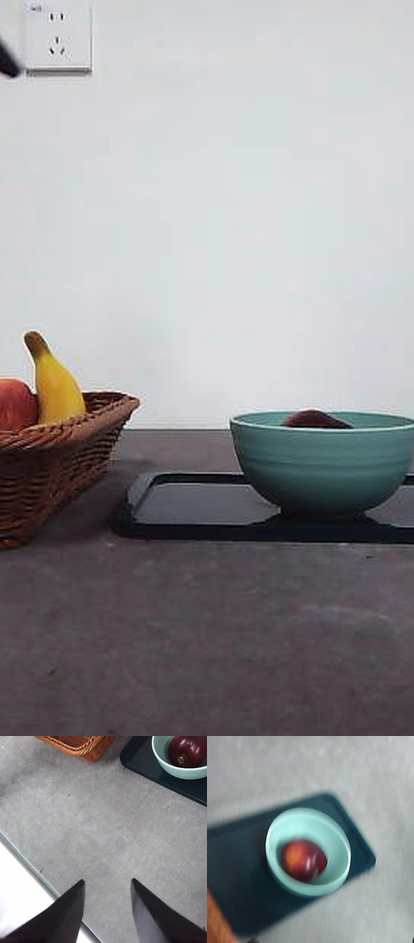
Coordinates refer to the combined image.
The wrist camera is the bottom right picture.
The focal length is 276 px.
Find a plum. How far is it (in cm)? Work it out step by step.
Pixel: (303, 860)
Opposite edges: (289, 841), (315, 874)
Size in the image = √((315 - 289)² + (874 - 841)²) = 42 px
True size ≈ 6.0 cm
Depth = focal length · true size / size in the image = 276 · 6.0 / 42 = 39.4 cm
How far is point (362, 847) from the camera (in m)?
0.491
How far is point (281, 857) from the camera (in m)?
0.402
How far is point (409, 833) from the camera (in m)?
0.559
